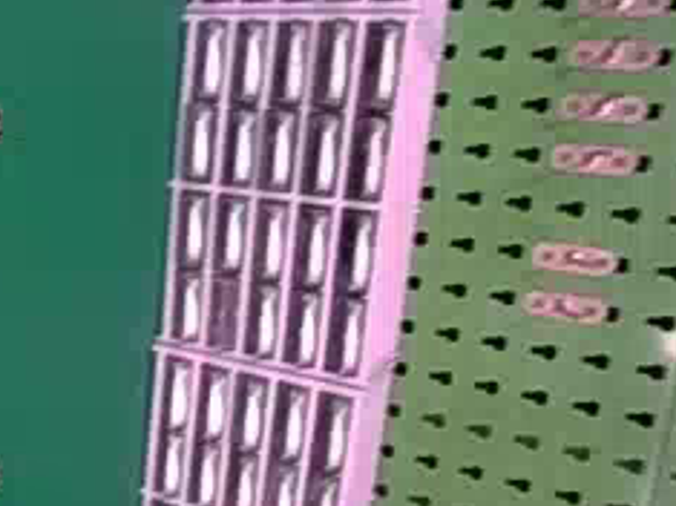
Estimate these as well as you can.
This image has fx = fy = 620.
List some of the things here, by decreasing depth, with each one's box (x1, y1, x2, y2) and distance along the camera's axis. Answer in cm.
- pink pegboard hook: [524, 290, 610, 325]; 63.1 cm
- pink pegboard hook: [532, 244, 621, 276]; 62.6 cm

